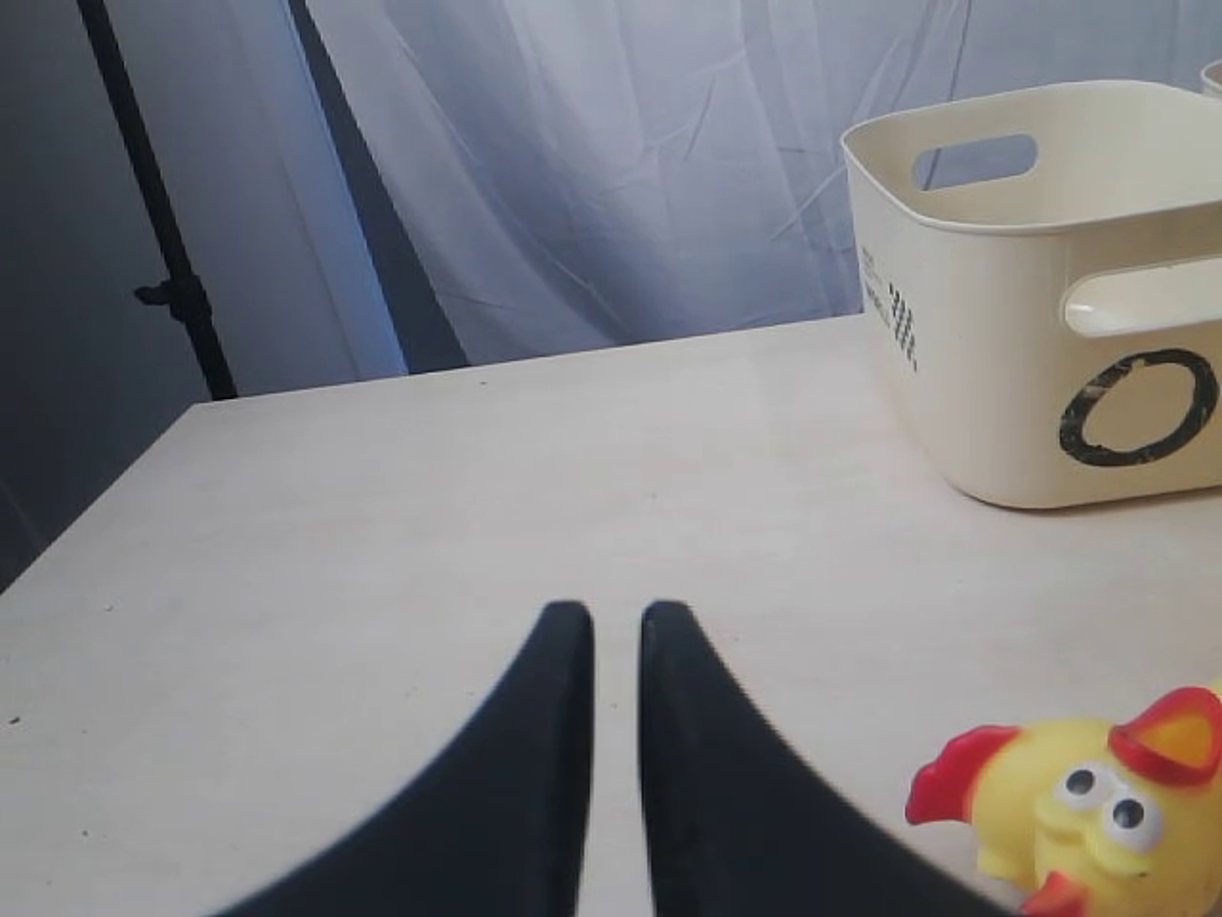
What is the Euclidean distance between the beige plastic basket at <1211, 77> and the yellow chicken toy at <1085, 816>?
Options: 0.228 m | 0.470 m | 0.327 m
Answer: 0.470 m
